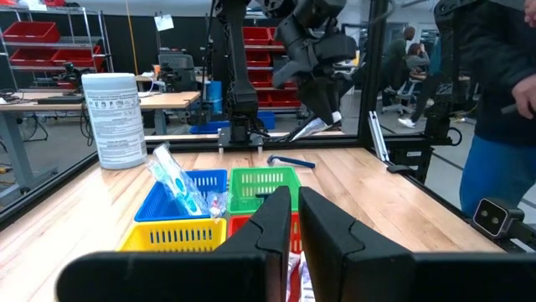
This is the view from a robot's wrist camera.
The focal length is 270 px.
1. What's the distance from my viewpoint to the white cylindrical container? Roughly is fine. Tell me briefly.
About 57 centimetres.
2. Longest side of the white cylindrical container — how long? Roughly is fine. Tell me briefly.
Somewhere around 21 centimetres.
